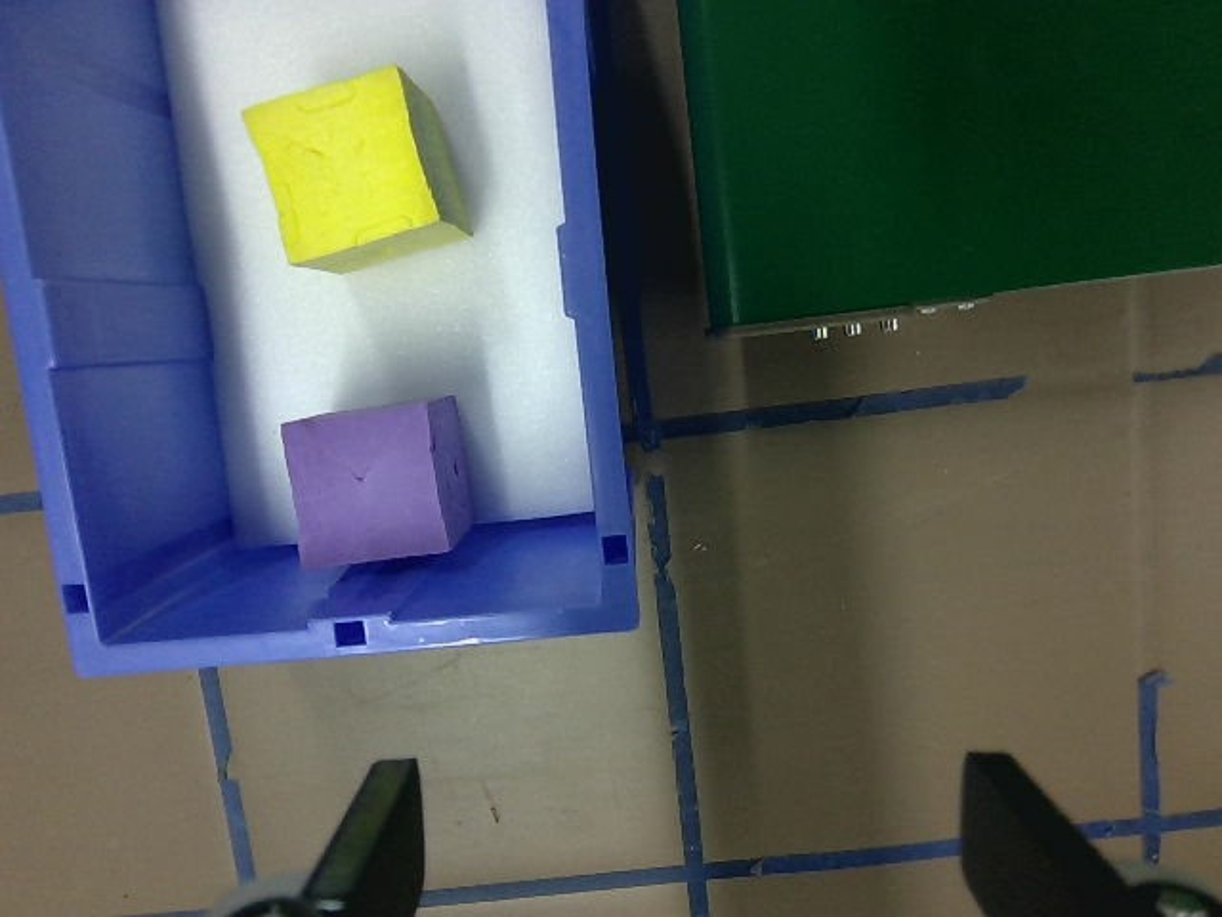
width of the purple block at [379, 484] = 7.2 centimetres
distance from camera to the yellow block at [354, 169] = 32.8 centimetres
